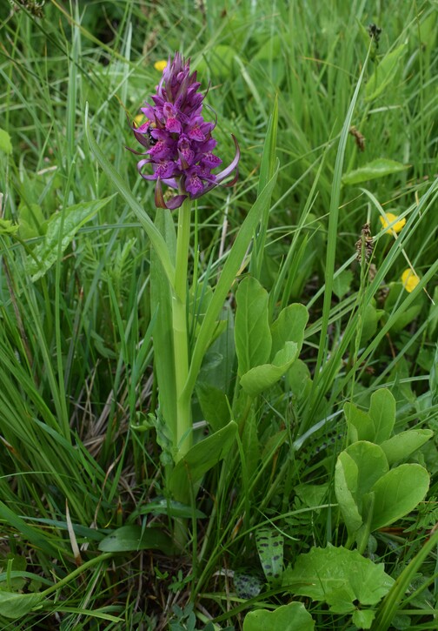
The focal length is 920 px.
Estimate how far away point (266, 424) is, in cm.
58.8
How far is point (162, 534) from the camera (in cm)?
57.3
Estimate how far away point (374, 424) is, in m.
0.529
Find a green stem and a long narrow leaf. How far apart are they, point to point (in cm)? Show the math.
Green stem: at (182, 332), depth ≈ 53.4 cm
Long narrow leaf: at (227, 280), depth ≈ 50.3 cm
Difference across the image ≈ 3.8 cm
Depth difference = 53.4 - 50.3 = 3.1 cm
Total distance = √(difference across the image² + depth difference²) = √(3.8² + 3.1²) = 4.9 cm
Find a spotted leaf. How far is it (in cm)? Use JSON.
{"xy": [270, 553], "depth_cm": 52.2}
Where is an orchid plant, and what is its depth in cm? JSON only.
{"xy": [170, 255], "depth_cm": 55.6}
